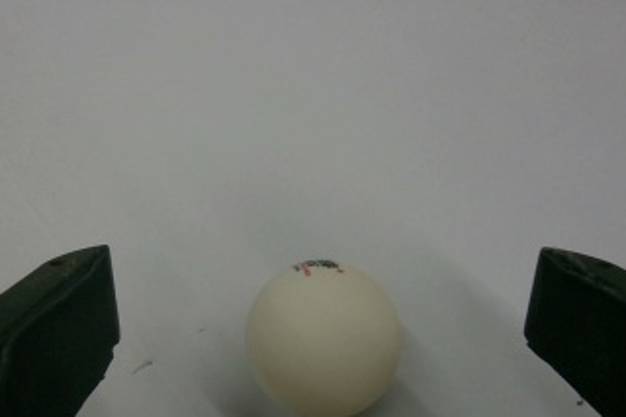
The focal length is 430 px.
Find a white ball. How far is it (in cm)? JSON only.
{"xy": [323, 335], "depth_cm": 9.2}
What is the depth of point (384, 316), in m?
0.10
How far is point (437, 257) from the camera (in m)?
0.14
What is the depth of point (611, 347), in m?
0.07
